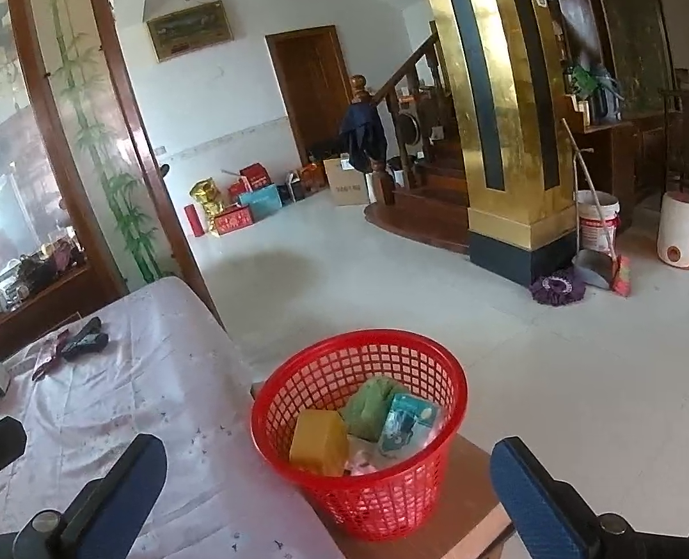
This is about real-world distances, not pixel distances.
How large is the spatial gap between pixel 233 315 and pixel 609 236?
2.28 m

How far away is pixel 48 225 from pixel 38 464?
3.413 feet

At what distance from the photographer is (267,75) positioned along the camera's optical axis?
4.34 meters

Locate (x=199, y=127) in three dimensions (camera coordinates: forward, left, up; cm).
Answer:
(415.2, 166.4, 182.5)

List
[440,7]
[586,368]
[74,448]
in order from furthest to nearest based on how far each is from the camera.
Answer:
[440,7] > [586,368] > [74,448]

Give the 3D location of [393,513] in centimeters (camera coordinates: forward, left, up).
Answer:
(32.4, -4.9, -22.1)

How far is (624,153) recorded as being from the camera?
6.443ft

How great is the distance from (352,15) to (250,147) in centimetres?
242.8

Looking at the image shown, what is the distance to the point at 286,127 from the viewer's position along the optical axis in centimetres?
465.2

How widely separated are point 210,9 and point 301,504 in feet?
16.66

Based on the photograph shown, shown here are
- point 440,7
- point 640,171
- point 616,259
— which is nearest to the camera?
point 440,7

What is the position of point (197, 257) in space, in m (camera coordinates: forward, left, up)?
(3.652, 1.422, 0.239)

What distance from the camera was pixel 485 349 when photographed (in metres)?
1.57

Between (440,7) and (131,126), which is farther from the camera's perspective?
(440,7)

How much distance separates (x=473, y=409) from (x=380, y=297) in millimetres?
967

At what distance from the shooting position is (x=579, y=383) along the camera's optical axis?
1.25 metres

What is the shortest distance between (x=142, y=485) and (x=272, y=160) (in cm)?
490.1

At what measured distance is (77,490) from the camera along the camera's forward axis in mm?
339

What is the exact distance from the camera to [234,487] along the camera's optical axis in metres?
0.31

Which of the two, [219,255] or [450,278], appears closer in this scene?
[450,278]

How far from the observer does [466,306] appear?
1882 mm

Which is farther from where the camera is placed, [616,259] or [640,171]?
[640,171]

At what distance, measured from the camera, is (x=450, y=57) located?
1.68m
